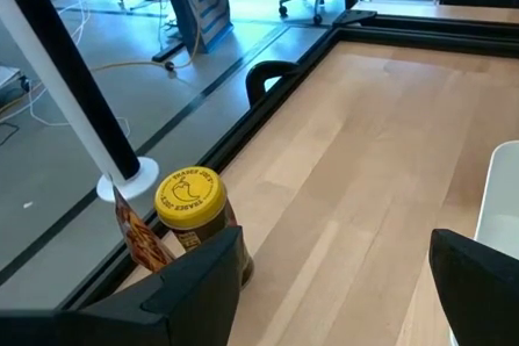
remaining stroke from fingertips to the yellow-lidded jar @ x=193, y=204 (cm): 13.5
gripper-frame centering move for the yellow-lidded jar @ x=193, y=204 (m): left 0.078 / down 0.047
